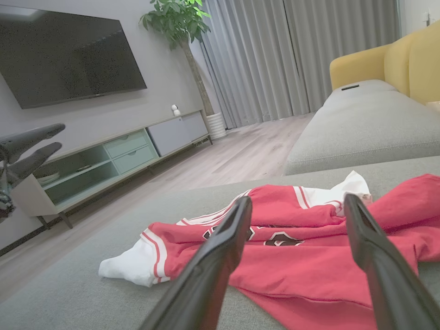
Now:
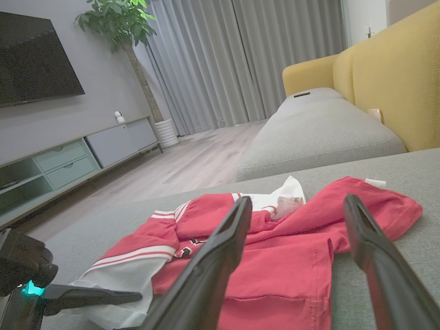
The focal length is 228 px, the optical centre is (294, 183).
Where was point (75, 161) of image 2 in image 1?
[138, 150]
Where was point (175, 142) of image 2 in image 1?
[223, 134]
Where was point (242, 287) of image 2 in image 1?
[312, 286]
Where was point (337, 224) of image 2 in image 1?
[416, 227]
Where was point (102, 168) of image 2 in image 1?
[160, 157]
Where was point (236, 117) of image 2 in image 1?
[281, 110]
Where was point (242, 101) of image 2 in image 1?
[287, 95]
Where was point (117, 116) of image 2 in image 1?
[174, 109]
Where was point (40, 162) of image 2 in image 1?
[109, 149]
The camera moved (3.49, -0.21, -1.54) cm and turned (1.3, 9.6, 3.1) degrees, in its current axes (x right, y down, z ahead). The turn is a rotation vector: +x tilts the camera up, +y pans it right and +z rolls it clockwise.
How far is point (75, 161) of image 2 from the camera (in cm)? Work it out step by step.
Match in image 1: (138, 150)
Lens distortion: too large to triangulate
Depth ≈ 188.8 cm
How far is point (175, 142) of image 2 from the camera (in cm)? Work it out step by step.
Match in image 1: (223, 134)
Lens distortion: small
With the camera's turn undone = (223, 134) rotated by (-1.3, -9.6, -3.1) degrees = (176, 141)
Disparity in x = 176 - 175 = 1 px, too small to triangulate
Depth ≈ 337.8 cm
